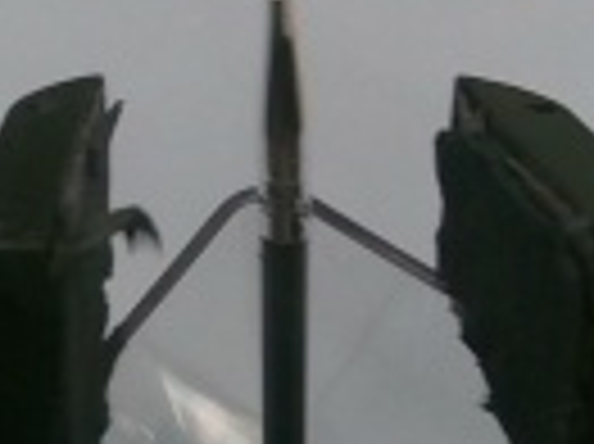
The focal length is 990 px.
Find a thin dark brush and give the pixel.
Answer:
[274, 92]

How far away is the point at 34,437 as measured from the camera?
78 mm

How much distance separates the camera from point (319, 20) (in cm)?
26.7

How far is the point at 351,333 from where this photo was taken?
22.3cm

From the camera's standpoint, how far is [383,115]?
25.2 centimetres

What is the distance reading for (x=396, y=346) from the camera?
0.727 ft

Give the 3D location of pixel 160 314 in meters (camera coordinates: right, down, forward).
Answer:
(-0.032, 0.021, 0.227)

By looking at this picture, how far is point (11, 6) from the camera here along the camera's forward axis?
0.894 feet

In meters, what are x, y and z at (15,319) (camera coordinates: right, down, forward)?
(-0.021, 0.007, 0.074)

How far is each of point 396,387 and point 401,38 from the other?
96 millimetres

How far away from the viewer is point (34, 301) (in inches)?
2.92

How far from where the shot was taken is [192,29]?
0.876ft
